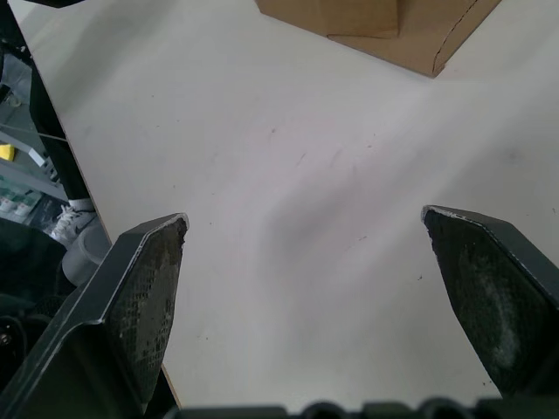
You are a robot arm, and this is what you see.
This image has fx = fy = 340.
Query: What's the depth of the box at column 383, row 25 in this frame? In meters, please.
Result: Approximately 0.163 meters
Query: What's the depth of the point at column 254, row 215 in this frame? In meters, please.
Result: Approximately 0.172 meters
Query: What's the depth of the point at column 438, row 181 in this frame? In meters, please.
Result: Approximately 0.136 meters
Query: What's the depth of the point at column 507, row 252 in this frame? In meters, please.
Result: Approximately 0.067 meters
Query: What's the depth of the point at column 270, row 351 in this frame? In meters, please.
Result: Approximately 0.140 meters
Query: What's the depth of the point at column 345, row 335 in this frame? In meters, please.
Result: Approximately 0.128 meters
